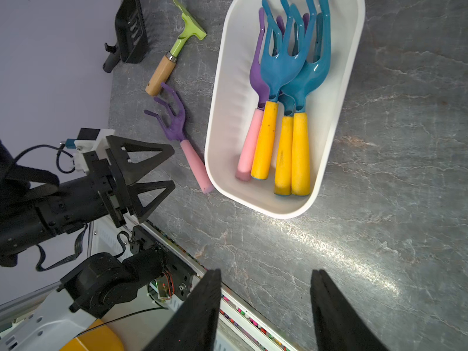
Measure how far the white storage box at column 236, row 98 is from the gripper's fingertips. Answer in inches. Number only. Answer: 9.7
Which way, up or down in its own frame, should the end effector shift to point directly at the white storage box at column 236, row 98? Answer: up
